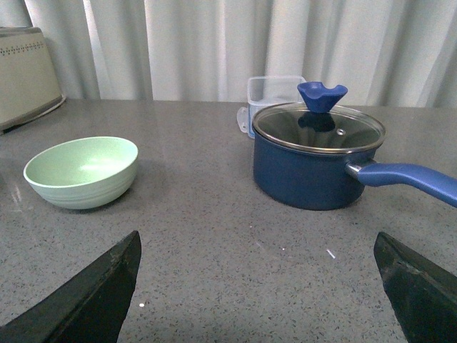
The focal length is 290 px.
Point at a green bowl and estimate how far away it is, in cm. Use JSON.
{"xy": [84, 173], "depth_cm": 41.5}
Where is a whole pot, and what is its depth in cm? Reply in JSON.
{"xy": [315, 163], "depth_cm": 32.4}
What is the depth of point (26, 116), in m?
0.636
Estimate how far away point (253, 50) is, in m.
0.699
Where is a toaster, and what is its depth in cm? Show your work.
Pixel: (31, 93)
Edge pixels: (32, 27), (32, 119)
Span in pixels = 119 − 27 = 92 px
True span ≈ 21.1 cm
Distance from the camera = focal length × true span / span in pixels = 290 × 21.1 / 92 = 66.5 cm
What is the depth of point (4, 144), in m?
0.540
